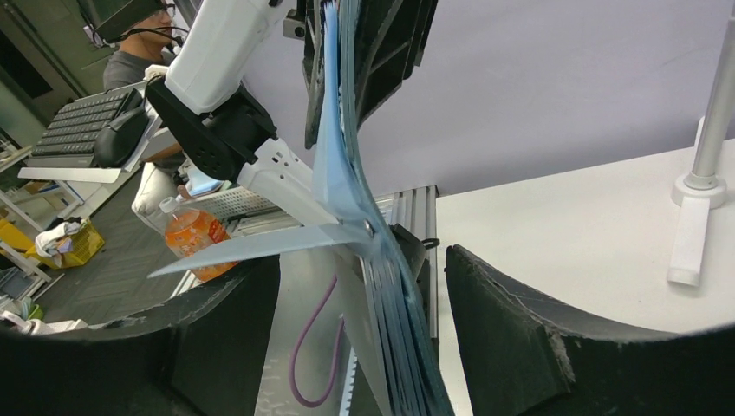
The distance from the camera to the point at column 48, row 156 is 658 millimetres.
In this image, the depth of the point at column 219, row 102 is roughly 399 millimetres.
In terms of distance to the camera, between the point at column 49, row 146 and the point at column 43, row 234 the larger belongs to the point at column 43, row 234.
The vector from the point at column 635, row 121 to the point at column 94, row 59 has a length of 5219 millimetres.
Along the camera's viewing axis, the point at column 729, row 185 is 538 millimetres out.
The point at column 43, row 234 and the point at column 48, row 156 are 3056 millimetres apart.
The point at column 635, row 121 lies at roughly 646 millimetres from the camera.
